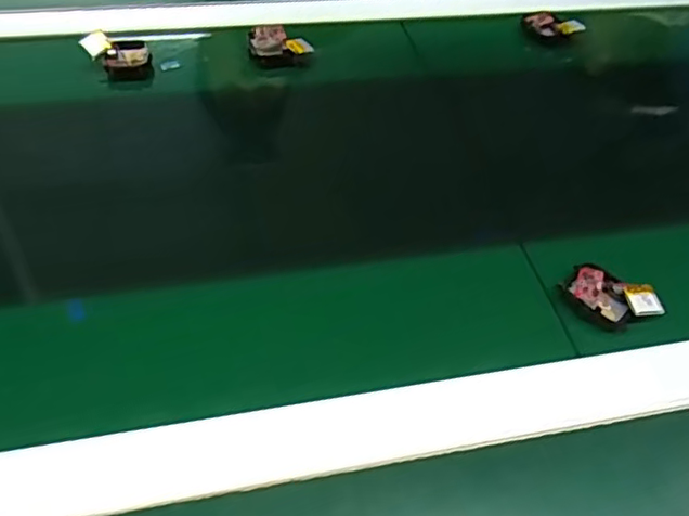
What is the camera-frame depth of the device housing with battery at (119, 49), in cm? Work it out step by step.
Opposite edges: (78, 44), (150, 61)
Actual size parallel to the image plane ≈ 6.2 cm
Size in pixels = √((150 − 78)² + (61 − 44)²) = 74 px
Focal length ≈ 650 px
Distance from the camera = focal length × actual size / size in pixels = 650 × 6.2 / 74 = 54.5 cm
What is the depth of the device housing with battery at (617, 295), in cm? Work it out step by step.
Opposite edges: (566, 279), (662, 315)
Actual size parallel to the image plane ≈ 6.5 cm
Size in pixels = √((662 − 566)² + (315 − 279)²) = 103 px
Distance from the camera = focal length × actual size / size in pixels = 650 × 6.5 / 103 = 41.0 cm
